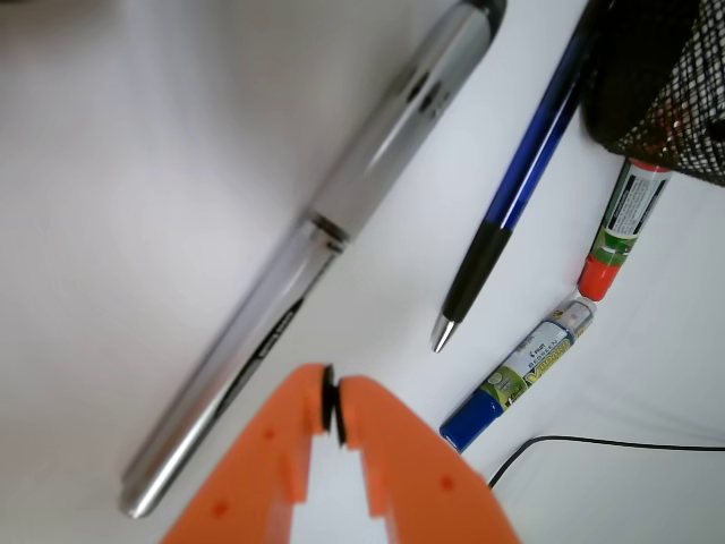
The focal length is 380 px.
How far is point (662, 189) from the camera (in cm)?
19.8
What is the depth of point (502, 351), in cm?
23.4
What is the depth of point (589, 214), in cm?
21.1
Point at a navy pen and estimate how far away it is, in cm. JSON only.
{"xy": [555, 112], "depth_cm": 12.1}
